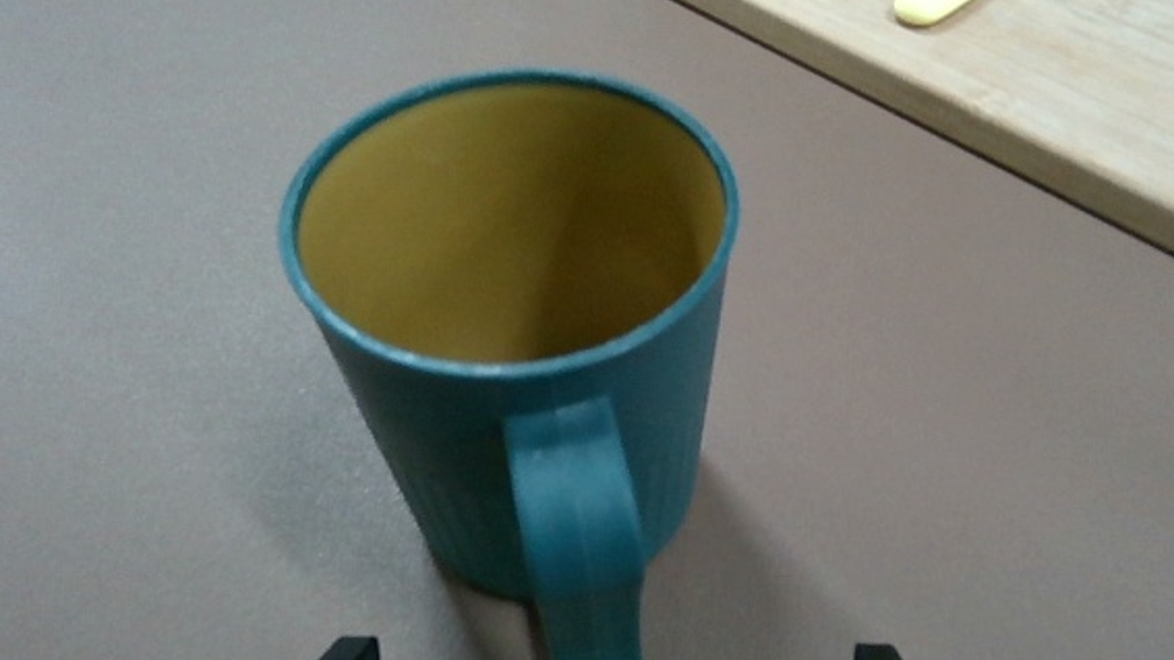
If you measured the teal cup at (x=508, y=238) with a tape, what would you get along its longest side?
approx. 4.6 inches

